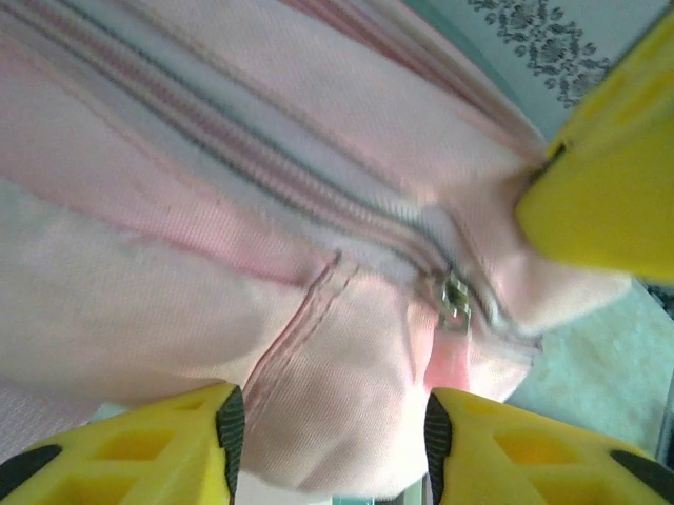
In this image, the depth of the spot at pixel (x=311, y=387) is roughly 9.1 cm.
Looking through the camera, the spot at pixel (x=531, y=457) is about 7.3 cm away.
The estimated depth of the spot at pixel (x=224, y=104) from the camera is 7.9 cm.
